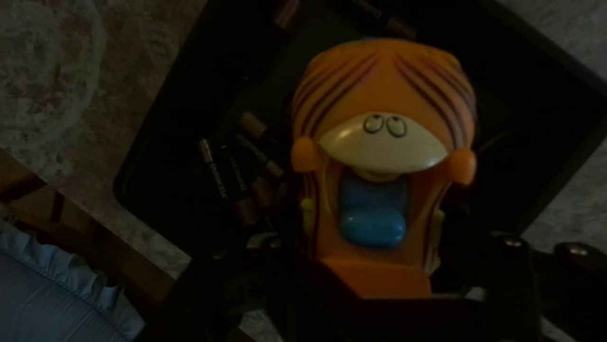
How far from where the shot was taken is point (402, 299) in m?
0.096

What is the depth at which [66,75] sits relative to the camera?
0.740 feet

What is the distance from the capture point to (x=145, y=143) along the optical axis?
17.7 cm

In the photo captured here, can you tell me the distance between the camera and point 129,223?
0.239 meters

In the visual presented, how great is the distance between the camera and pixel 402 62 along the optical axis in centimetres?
14.3

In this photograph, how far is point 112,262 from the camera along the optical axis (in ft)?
1.407

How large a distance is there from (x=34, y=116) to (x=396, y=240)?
24.7 cm

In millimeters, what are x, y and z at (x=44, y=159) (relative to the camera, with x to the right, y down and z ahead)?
(-179, -9, 239)

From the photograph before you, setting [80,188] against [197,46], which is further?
[80,188]

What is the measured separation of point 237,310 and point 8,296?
431 millimetres

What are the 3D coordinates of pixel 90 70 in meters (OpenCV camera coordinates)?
(-0.138, -0.066, 0.223)

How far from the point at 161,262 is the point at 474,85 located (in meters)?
0.227

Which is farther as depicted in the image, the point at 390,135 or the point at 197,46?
the point at 197,46

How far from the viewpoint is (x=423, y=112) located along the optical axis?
0.452 feet

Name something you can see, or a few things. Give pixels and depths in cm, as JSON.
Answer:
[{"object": "car", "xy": [386, 85], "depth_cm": 14.0}]

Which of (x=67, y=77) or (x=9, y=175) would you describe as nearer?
(x=67, y=77)

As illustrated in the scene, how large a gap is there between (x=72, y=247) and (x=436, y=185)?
1.379 ft

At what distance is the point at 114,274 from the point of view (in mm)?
405
